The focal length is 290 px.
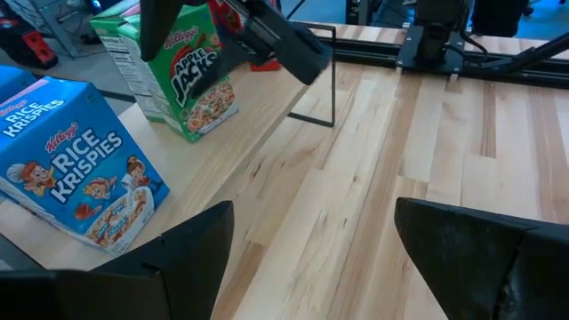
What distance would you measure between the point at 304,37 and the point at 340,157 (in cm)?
30.9

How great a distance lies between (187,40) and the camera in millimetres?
261

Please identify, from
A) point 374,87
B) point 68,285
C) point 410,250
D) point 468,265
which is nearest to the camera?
point 68,285

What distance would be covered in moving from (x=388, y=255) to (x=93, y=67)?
3.107 meters

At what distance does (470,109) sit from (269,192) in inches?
16.01

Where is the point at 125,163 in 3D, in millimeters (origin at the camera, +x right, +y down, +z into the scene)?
(-122, 0, 217)

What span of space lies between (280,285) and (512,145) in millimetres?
432

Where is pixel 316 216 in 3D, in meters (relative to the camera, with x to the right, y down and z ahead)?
(0.042, 0.075, 0.410)

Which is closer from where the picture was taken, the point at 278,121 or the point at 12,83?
the point at 12,83

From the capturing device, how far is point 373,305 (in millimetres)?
323

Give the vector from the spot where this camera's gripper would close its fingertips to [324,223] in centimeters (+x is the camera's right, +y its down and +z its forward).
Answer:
(4.2, 6.5, 29.1)

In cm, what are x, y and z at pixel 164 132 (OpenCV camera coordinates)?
(-14.2, -3.5, 33.4)

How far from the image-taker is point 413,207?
9.2 centimetres

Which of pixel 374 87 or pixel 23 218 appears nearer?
pixel 23 218

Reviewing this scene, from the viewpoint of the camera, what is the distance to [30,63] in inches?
104.25

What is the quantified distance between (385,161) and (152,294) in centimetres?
45.2

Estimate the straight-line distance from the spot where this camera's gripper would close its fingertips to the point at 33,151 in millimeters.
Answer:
163

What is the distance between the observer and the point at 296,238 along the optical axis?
39.0cm

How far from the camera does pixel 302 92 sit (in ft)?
1.213

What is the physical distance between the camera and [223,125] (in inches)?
13.04

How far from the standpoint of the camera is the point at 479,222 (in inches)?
2.77

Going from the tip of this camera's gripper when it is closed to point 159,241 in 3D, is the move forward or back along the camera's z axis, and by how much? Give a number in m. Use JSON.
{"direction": "back", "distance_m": 0.037}

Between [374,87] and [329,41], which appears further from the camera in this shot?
[329,41]

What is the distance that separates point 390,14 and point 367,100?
2320mm

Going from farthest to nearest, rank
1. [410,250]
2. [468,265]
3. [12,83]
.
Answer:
[12,83]
[410,250]
[468,265]

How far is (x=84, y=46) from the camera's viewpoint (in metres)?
2.960

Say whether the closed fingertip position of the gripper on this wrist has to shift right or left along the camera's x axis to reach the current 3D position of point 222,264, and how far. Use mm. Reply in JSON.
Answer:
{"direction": "left", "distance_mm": 31}
